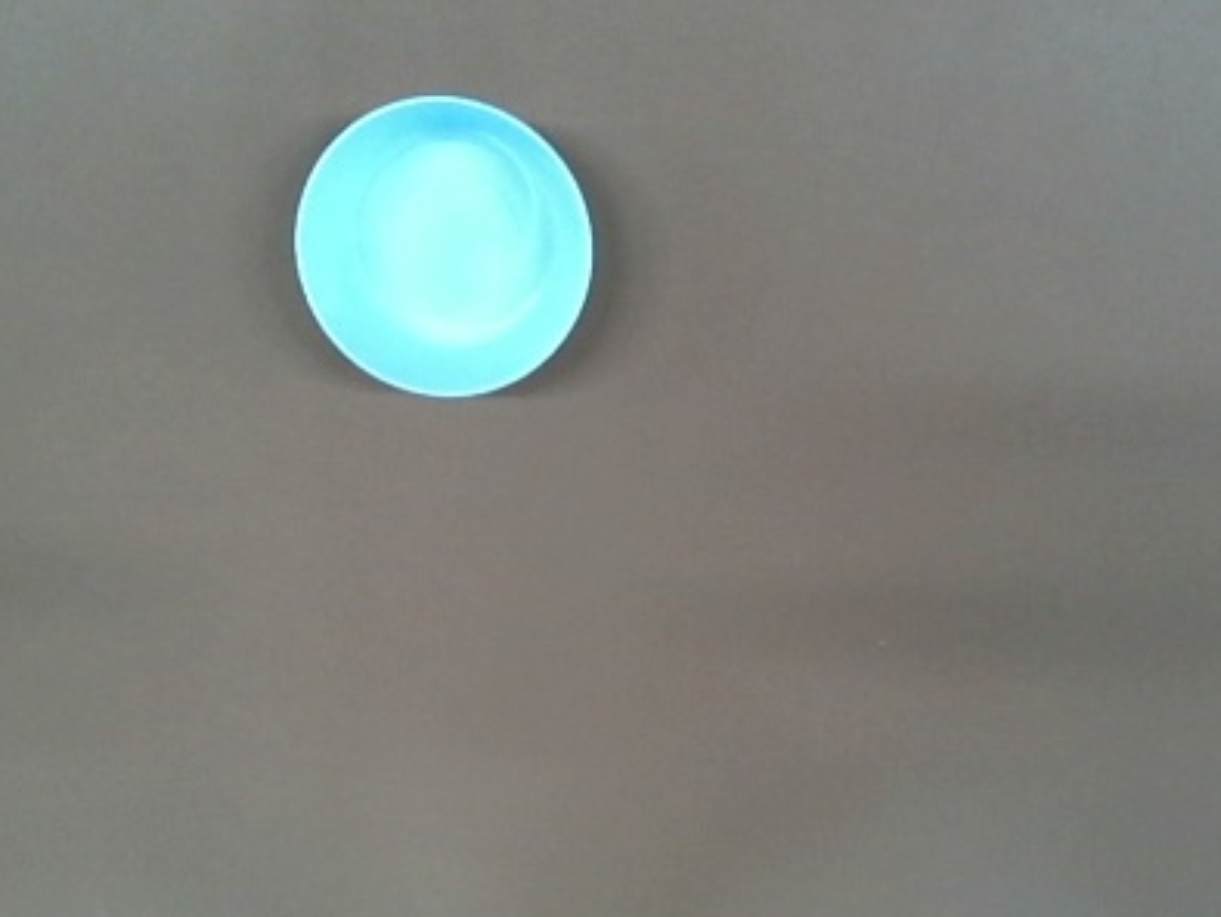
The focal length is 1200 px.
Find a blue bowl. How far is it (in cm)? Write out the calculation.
Location: (444, 230)
Edges: (443, 97), (443, 394)
Span in the image = 394 - 97 = 297 px
Real span ≈ 12.3 cm
Depth = focal length * real span / span in the image = 1200 * 12.3 / 297 = 49.7 cm
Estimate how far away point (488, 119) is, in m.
0.49
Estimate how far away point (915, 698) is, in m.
0.61
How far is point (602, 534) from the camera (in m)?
0.58
